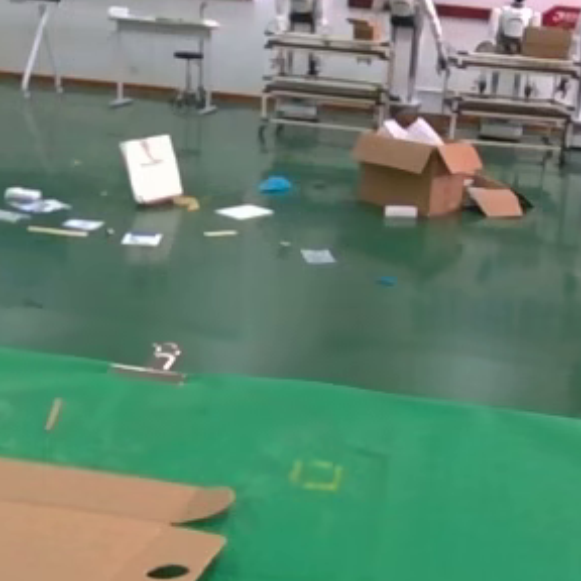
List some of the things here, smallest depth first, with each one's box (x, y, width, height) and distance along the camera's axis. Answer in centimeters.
1. flattened brown cardboard box: [353, 131, 129, 85]; 429.5 cm
2. metal cart: [444, 50, 137, 115]; 610.5 cm
3. white desk: [107, 8, 113, 105]; 615.9 cm
4. metal cart: [258, 34, 133, 103]; 619.6 cm
5. black stool: [173, 50, 37, 61]; 633.1 cm

